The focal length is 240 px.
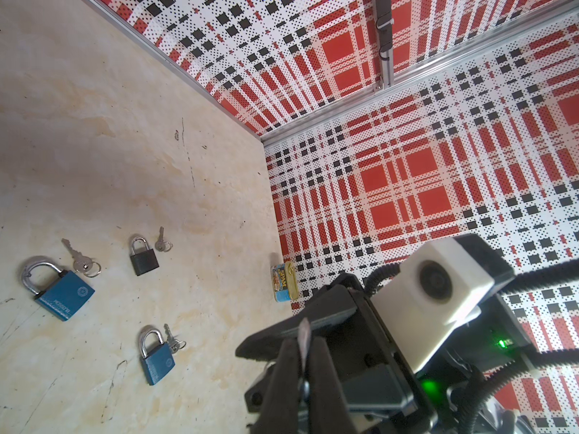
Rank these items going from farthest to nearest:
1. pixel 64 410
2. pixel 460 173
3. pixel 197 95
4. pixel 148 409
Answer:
pixel 460 173 > pixel 197 95 > pixel 148 409 > pixel 64 410

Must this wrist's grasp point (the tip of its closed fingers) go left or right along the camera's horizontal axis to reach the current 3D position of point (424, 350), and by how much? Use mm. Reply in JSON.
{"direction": "right", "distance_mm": 78}

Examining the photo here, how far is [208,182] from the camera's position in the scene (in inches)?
21.70

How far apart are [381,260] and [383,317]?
0.589 metres

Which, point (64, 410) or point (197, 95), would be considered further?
point (197, 95)

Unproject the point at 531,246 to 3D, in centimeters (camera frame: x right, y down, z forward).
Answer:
(60.0, 6.8, 57.2)

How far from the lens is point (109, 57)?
0.410m

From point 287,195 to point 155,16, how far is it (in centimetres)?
55.0

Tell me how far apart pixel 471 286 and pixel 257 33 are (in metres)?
0.634

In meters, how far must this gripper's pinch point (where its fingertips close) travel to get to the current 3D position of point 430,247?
0.083

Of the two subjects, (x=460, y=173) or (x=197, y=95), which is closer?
(x=197, y=95)

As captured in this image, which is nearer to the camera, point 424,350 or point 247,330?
point 424,350

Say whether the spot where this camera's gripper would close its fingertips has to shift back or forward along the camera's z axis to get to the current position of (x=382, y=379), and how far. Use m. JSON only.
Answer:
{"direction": "forward", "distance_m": 0.041}

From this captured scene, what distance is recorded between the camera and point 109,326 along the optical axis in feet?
1.033

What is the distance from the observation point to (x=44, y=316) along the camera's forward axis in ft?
0.873

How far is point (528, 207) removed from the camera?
58.3 cm

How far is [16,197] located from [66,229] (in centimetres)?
5.0

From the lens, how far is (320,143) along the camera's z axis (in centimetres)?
84.6

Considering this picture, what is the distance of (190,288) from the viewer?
43.5cm

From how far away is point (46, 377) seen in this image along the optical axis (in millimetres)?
256

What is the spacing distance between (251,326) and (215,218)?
0.783 feet

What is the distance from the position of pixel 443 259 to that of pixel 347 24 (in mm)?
623

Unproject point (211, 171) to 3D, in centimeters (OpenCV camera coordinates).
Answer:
(-17.7, -9.8, 57.1)

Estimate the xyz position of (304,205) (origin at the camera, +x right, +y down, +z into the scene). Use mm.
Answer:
(55, -37, 846)

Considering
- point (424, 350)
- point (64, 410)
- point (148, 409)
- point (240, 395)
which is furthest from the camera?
point (240, 395)

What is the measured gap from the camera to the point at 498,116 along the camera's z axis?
63.1 centimetres

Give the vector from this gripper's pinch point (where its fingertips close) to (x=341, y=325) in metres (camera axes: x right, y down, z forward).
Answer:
(0.030, 0.016, 0.065)
